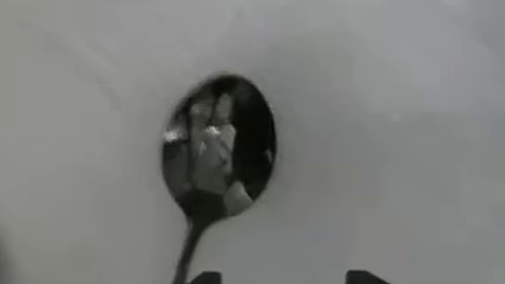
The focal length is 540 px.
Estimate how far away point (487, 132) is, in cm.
17.8
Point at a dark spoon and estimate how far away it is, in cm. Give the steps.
Position in the image: (218, 137)
Edges: (169, 187), (268, 181)
Span in the image = √((268 − 169)² + (187 − 181)²) = 99 px
Actual span ≈ 3.4 cm
Depth = focal length × actual span ÷ span in the image = 540 × 3.4 ÷ 99 = 18.5 cm
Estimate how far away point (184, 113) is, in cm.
18.0
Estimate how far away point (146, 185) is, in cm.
20.1
